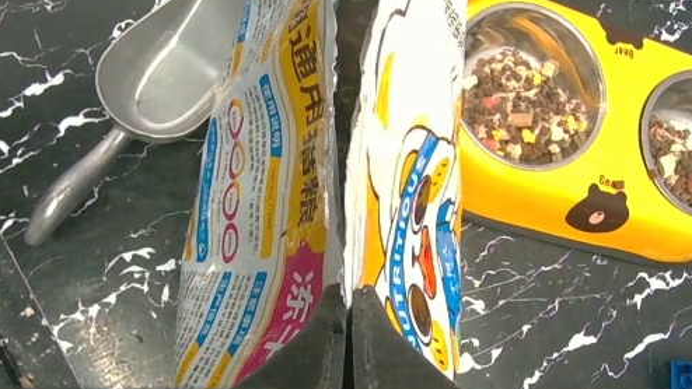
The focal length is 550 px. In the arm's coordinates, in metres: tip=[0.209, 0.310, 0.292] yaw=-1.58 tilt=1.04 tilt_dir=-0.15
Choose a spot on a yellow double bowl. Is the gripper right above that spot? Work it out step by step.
Yellow double bowl: pixel (603, 199)
Spot straight below the gripper: (269, 307)
Gap right in the image: about 0.259 m
Gap up in the image: about 0.086 m
Image right, in the arm's axes = (cos(yaw), sin(yaw)) = (cos(-1.58), sin(-1.58)) = (-0.009, -1.000)
Image up, in the arm's axes = (-sin(yaw), cos(yaw)) = (1.000, -0.009)
Move = gap right * image right + gap up * image up = 0.259 * (-0.009, -1.000) + 0.086 * (1.000, -0.009) = (0.084, -0.260) m
New position = tip + move = (0.209, 0.310) + (0.084, -0.260) = (0.293, 0.050) m
Distance to move = sqrt(0.084^2 + (-0.260)^2) = 0.273 m
Lined up (within 0.02 m)? 0.273 >= 0.02, so no
